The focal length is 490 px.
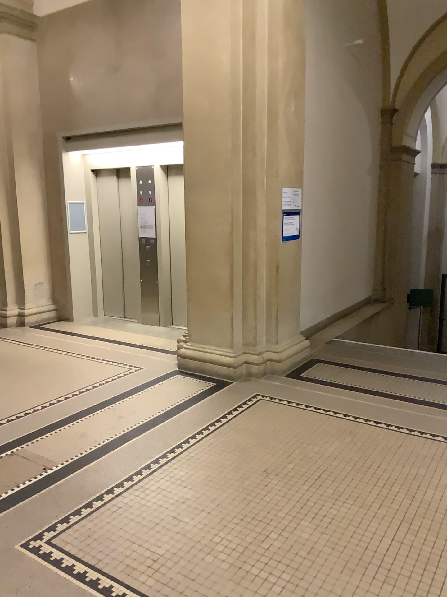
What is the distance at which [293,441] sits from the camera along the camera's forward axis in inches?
136

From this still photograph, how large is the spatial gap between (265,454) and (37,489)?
4.65 ft

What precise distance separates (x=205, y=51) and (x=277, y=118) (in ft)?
2.92

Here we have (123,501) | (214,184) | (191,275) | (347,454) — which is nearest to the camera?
(123,501)

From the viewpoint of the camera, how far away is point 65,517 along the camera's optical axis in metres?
2.61

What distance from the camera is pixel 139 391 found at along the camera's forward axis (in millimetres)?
4434

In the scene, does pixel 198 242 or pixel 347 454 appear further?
pixel 198 242

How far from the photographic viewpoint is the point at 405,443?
339cm

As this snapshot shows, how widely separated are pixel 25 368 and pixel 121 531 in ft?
9.54

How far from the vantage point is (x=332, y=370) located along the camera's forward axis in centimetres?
489

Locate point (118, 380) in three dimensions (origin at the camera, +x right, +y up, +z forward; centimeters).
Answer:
(-99, -84, 471)

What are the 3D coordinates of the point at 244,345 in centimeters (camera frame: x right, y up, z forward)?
(22, -52, 487)

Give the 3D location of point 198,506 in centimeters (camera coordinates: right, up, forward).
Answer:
(-14, -117, 271)

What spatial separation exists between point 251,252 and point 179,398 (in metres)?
1.55

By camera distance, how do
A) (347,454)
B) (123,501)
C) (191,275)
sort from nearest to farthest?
(123,501), (347,454), (191,275)

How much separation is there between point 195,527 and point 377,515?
955 mm

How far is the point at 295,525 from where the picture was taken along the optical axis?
8.33 feet

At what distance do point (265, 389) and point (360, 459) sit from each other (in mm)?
1378

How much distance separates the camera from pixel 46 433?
358 cm

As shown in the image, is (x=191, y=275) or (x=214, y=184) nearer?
(x=214, y=184)

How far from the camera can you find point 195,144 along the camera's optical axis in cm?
466

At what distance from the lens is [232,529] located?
2512 mm

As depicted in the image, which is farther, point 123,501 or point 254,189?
point 254,189
